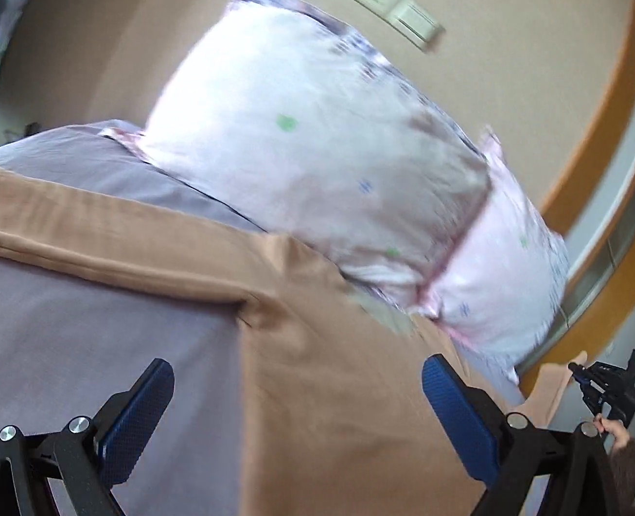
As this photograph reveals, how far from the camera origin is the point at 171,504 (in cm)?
9.7

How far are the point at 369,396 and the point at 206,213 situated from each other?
277 millimetres

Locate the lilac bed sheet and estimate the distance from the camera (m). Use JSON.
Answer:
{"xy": [56, 326], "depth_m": 0.125}

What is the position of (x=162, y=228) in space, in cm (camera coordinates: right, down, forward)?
(-15.2, -3.1, 26.8)

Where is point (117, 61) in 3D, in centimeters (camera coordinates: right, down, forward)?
(-38.8, -40.5, 40.5)

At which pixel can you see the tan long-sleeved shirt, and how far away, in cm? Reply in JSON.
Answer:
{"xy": [338, 443], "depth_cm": 19.4}

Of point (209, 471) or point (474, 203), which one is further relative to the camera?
point (474, 203)

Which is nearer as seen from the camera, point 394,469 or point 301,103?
point 394,469

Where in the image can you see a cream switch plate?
(396,11)

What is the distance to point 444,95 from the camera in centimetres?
51.4

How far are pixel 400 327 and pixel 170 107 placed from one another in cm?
47.6

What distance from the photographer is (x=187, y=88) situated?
343mm

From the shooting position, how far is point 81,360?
12.4 cm

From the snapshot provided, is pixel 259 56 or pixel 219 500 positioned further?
pixel 259 56

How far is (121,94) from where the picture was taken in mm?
445

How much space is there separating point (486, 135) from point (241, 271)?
601 mm

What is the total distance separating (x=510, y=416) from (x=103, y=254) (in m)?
0.259

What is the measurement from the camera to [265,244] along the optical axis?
0.365 metres

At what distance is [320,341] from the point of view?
0.281m

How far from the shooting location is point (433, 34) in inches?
17.52
